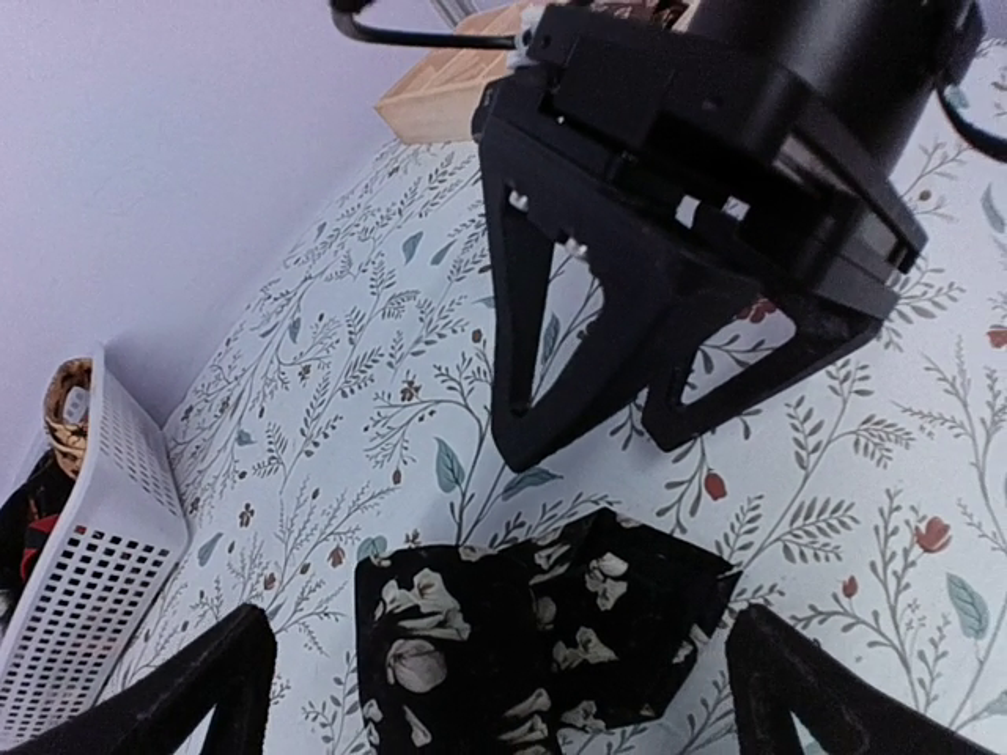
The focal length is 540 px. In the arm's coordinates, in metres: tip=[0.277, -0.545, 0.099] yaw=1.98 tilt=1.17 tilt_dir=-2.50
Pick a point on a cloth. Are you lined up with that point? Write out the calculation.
Cloth: pixel (578, 628)
Spot straight below the gripper: (625, 671)
Gap right in the image ≈ -0.014 m
Gap up in the image ≈ 0.017 m
Image right, in the arm's axes = (cos(yaw), sin(yaw)) = (cos(1.98), sin(1.98)) = (-0.398, 0.917)
Image up, in the arm's axes = (-sin(yaw), cos(yaw)) = (-0.917, -0.398)
Move = gap right · image right + gap up · image up = -0.014 · (-0.398, 0.917) + 0.017 · (-0.917, -0.398) = (-0.010, -0.020) m
Target = tip + move = (0.277, -0.545) + (-0.010, -0.020) = (0.267, -0.565) m
Distance to move = √((-0.010)² + (-0.020)²) = 0.022 m
Lined up (within 0.02 m)? 0.022 ≥ 0.02, so no
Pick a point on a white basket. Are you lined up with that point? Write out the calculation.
White basket: pixel (114, 549)
Spot straight below the gripper: (625, 671)
Gap right in the image ≈ -0.305 m
Gap up in the image ≈ 0.059 m
Image right, in the arm's axes = (cos(yaw), sin(yaw)) = (cos(1.98), sin(1.98)) = (-0.398, 0.917)
Image up, in the arm's axes = (-sin(yaw), cos(yaw)) = (-0.917, -0.398)
Move = gap right · image right + gap up · image up = -0.305 · (-0.398, 0.917) + 0.059 · (-0.917, -0.398) = (0.067, -0.303) m
Target = tip + move = (0.277, -0.545) + (0.067, -0.303) = (0.344, -0.848) m
Distance to move = √(0.067² + (-0.303)²) = 0.310 m
Lined up (within 0.02 m)? 0.310 ≥ 0.02, so no
